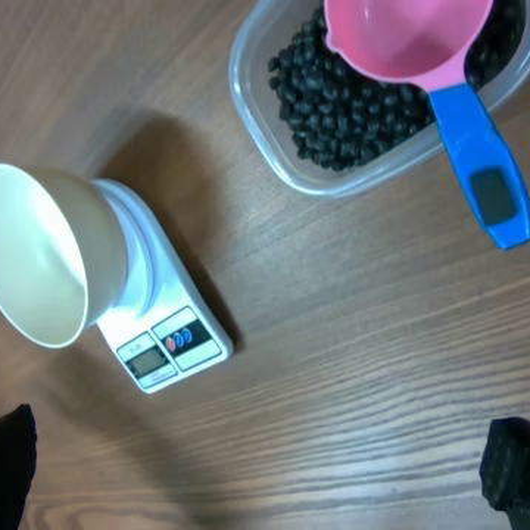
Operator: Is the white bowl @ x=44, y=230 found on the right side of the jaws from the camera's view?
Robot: No
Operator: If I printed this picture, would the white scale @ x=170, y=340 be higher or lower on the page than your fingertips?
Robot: Higher
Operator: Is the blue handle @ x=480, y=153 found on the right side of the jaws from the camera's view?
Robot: Yes
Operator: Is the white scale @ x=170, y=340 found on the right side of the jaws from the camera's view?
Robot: No
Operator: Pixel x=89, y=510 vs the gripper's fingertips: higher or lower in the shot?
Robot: Lower
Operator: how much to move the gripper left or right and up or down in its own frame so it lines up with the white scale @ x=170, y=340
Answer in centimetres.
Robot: Left: 9.8 centimetres, down: 19.2 centimetres
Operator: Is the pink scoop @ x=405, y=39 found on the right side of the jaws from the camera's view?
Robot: Yes
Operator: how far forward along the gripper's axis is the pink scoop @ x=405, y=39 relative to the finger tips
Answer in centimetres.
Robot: 19.3 centimetres
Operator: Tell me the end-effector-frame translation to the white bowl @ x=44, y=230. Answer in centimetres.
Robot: Left: 22.1 centimetres, down: 9.3 centimetres, forward: 36.5 centimetres
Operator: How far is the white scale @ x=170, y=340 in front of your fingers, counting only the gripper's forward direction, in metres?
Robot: 0.324 metres
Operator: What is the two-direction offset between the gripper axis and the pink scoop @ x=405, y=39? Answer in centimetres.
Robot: Right: 6.8 centimetres, up: 7.5 centimetres
